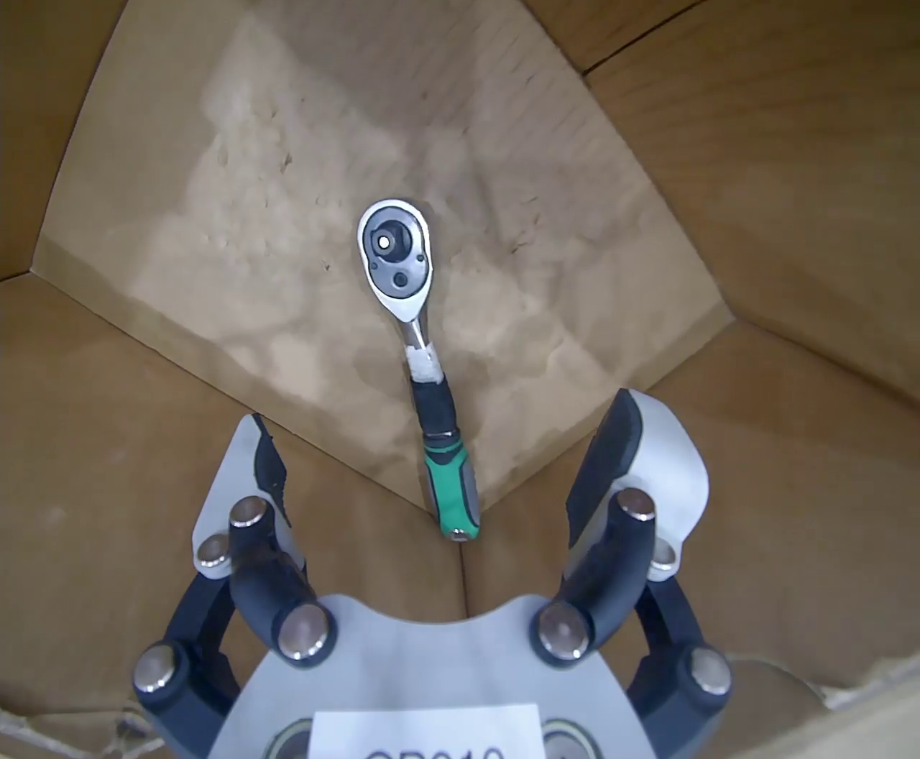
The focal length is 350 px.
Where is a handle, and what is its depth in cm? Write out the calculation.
Position in the image: (451, 481)
Endpoints: (425, 463), (468, 455)
Size in the image = √((468 - 425)² + (463 - 455)²) = 44 px
Actual size ≈ 2.4 cm
Depth = focal length · actual size / size in the image = 350 · 2.4 / 44 = 19.1 cm
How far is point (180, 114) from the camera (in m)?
0.123
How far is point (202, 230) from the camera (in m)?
0.145
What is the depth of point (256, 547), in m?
0.074
